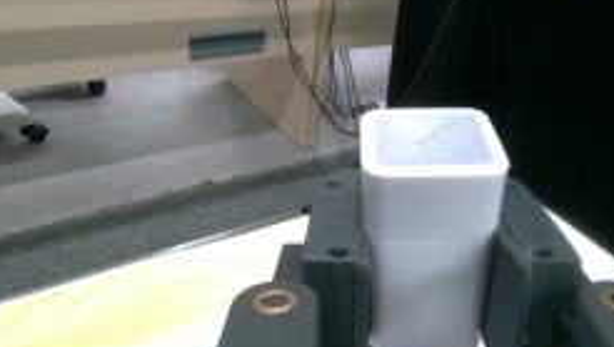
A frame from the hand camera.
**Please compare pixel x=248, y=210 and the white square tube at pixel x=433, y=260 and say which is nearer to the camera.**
the white square tube at pixel x=433, y=260

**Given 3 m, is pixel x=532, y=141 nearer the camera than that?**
yes

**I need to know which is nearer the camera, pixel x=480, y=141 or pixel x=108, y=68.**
pixel x=480, y=141

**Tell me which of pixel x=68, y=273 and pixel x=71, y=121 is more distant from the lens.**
pixel x=71, y=121

